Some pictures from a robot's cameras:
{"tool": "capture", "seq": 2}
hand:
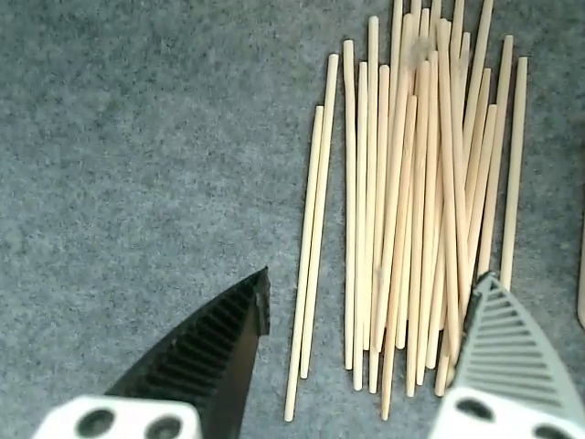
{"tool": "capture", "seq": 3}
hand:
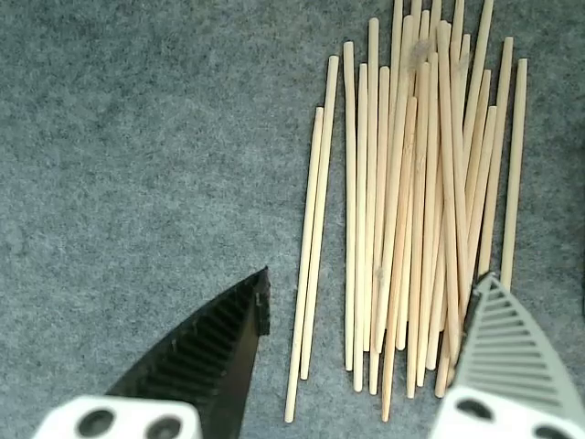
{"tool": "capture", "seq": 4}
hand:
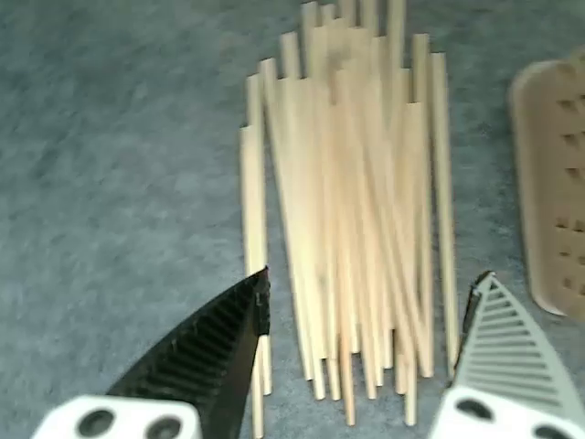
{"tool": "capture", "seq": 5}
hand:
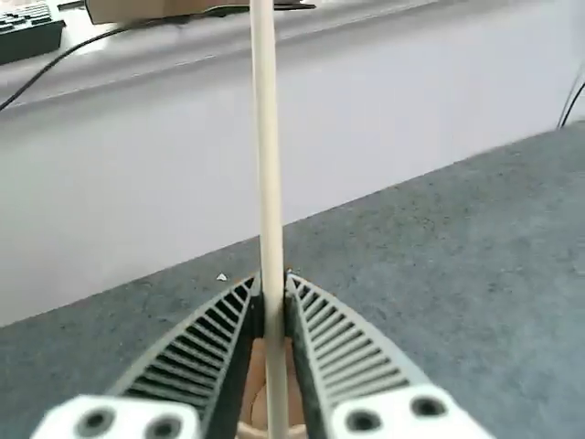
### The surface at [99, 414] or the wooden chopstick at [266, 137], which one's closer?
the surface at [99, 414]

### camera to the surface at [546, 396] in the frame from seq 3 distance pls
7.8 cm

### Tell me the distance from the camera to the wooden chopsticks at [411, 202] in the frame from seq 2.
23.8 cm

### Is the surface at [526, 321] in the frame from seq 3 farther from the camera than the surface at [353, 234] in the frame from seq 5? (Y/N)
N

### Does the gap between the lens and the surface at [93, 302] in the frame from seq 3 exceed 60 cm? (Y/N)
N

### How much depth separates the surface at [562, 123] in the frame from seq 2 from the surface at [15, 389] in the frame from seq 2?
3.9 cm

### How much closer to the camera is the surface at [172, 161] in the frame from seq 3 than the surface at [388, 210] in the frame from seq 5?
31.7 cm

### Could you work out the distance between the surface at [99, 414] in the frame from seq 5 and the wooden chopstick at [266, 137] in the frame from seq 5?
7.6 cm

